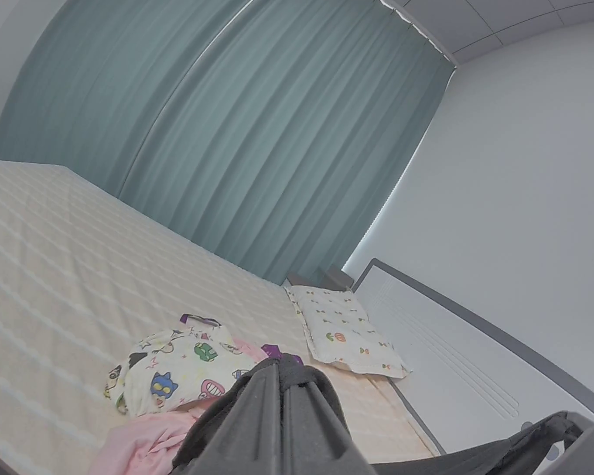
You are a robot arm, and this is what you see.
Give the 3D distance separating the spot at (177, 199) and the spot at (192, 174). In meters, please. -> 0.202 meters
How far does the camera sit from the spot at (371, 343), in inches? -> 33.1 inches
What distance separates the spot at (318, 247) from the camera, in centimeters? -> 171.1 centimeters
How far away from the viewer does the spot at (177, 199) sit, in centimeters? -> 140.3 centimeters
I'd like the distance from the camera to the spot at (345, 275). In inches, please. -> 62.6 inches
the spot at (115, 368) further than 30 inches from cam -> no
